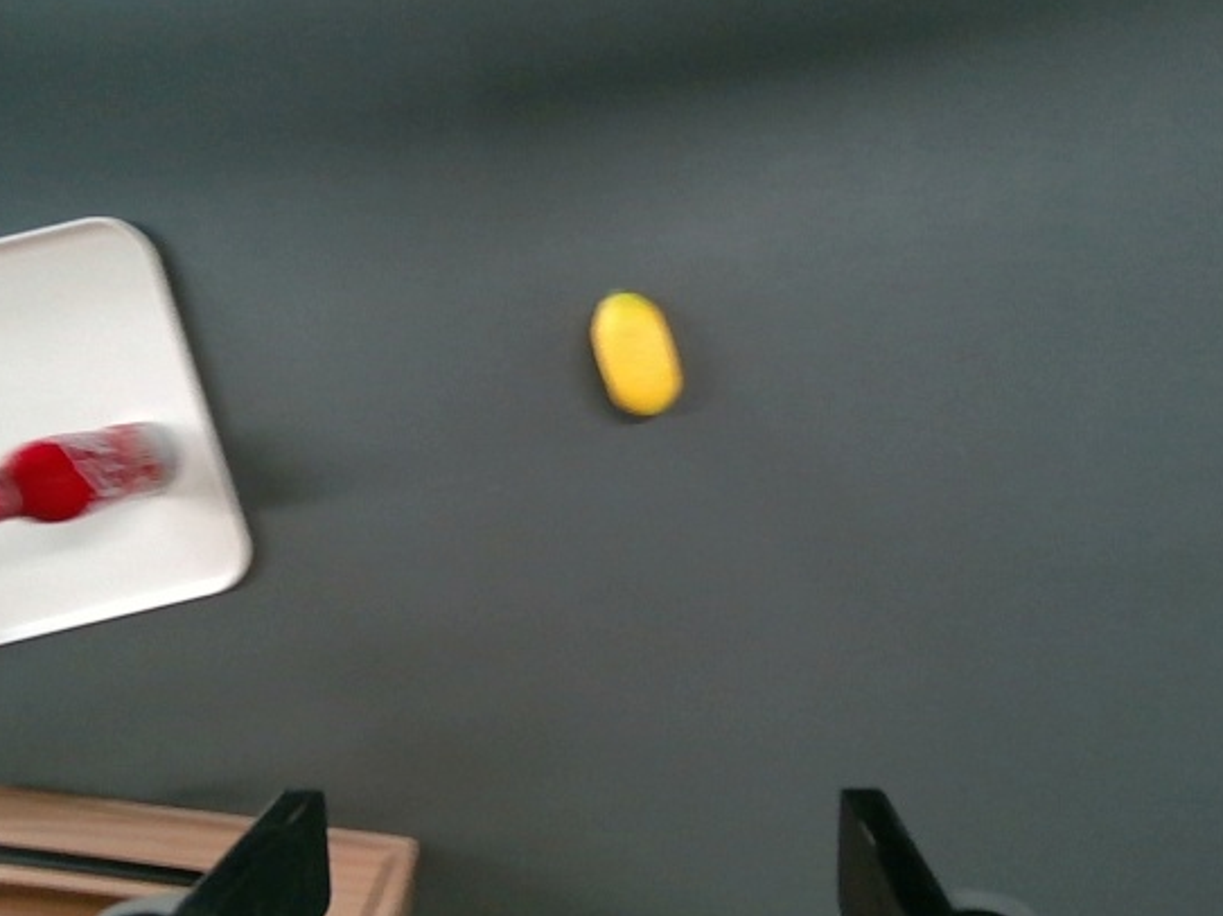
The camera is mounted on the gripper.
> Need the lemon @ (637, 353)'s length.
0.09 m
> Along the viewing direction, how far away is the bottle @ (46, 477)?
0.48 m
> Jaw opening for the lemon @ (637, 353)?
0.06 m
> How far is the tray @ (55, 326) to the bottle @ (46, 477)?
0.17 m
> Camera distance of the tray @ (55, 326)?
0.59 m
